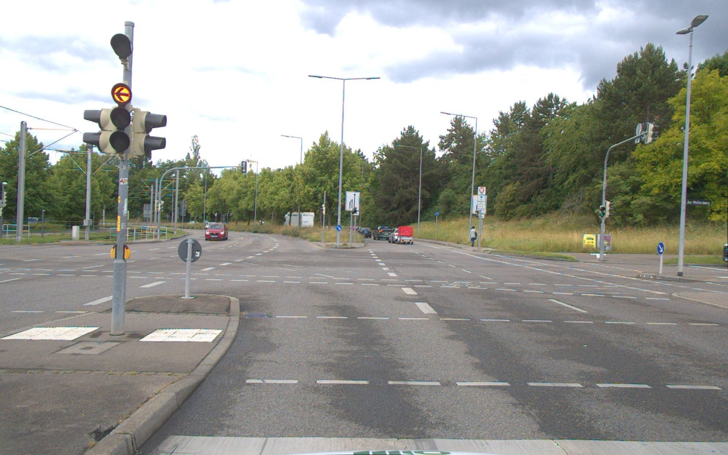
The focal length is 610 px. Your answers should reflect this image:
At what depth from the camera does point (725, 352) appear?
775 cm

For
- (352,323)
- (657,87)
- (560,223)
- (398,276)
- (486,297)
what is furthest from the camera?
(560,223)

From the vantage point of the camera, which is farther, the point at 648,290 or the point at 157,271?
the point at 157,271

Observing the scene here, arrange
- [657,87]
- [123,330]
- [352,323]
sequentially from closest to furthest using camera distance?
1. [123,330]
2. [352,323]
3. [657,87]

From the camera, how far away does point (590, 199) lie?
5272 centimetres

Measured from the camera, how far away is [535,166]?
243 ft

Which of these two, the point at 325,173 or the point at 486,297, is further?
the point at 325,173

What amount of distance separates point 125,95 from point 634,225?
4939cm

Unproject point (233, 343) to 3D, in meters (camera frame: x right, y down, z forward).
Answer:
(-1.74, 1.45, 7.80)

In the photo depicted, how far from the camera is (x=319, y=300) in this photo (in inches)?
477

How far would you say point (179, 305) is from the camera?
34.4 feet

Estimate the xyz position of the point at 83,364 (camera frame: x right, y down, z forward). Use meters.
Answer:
(-2.95, 1.38, 6.31)

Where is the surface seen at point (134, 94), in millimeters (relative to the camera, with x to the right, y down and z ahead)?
(-2957, -1548, 7683)

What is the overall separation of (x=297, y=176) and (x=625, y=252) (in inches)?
1597

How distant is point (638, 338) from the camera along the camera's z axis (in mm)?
8741

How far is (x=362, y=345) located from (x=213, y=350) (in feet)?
5.98

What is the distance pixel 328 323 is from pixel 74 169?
7693cm

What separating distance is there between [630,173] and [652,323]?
42.9m

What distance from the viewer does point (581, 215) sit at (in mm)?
62833

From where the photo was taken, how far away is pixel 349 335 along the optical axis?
8.51 meters

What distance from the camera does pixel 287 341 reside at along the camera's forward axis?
8.02m

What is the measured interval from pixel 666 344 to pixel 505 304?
405cm

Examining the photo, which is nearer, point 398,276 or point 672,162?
point 398,276
